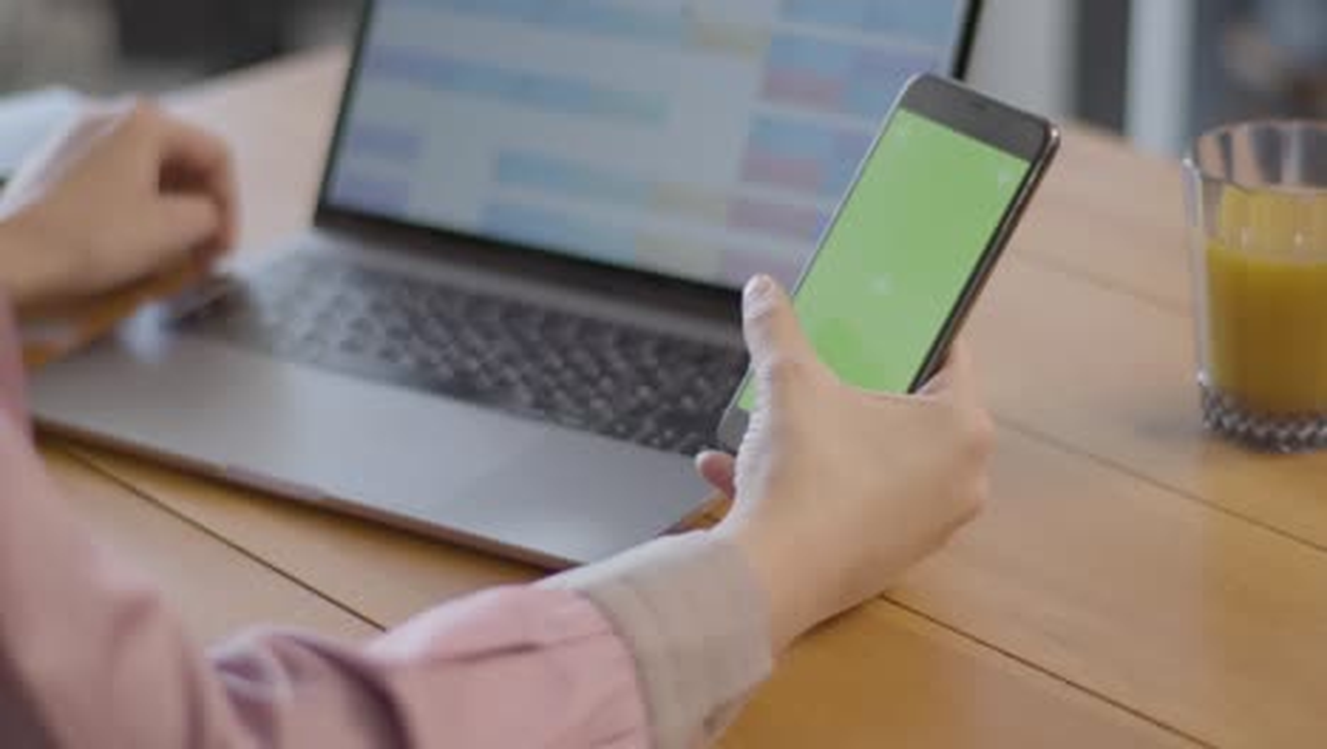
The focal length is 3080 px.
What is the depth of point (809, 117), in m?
1.23
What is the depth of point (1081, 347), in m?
1.24
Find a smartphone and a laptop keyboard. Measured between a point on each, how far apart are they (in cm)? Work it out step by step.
Smartphone: pixel (914, 239), depth ≈ 109.8 cm
Laptop keyboard: pixel (480, 347), depth ≈ 123.2 cm
Difference across the image ≈ 16.7 cm
Depth difference = 123.2 - 109.8 = 13.4 cm
Straight-line distance = √(difference across the image² + depth difference²) = √(16.7² + 13.4²) = 21.4 cm
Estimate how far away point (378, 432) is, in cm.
116.6
